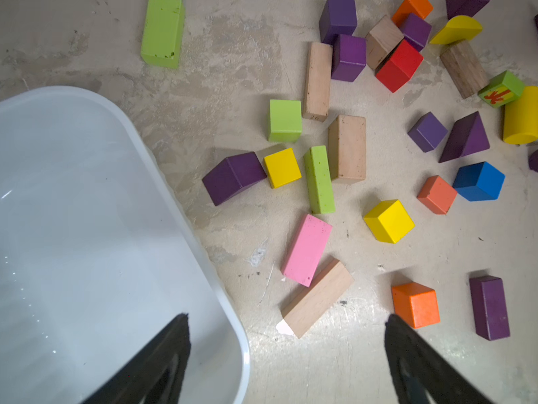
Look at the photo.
If the image is cropped to the columns between its left edge and the purple bricks at [233, 176]'s center, is the green cube at [501, 89]'s center inside the crop?
[A] yes
[B] no
B
For 'the gripper does not have the green cube at [501, 89] on its ___ side' to be inaccurate in the camera view, which word goes in the blank, right or left?
[A] left
[B] right
B
